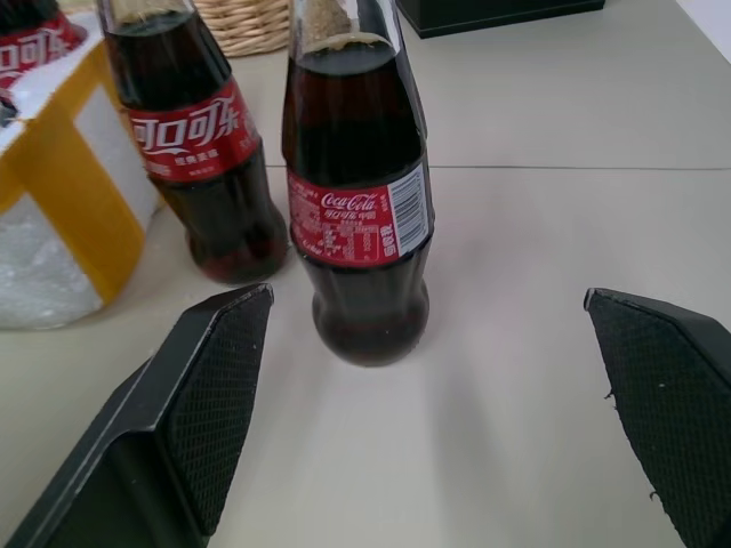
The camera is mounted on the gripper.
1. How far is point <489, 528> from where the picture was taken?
Approximately 177 millimetres.
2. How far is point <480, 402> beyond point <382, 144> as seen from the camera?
Approximately 71 millimetres.
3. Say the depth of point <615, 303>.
Approximately 90 millimetres.
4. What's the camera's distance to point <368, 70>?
Approximately 131 millimetres.
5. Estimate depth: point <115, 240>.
Approximately 250 millimetres.
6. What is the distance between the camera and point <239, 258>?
Approximately 253 millimetres.
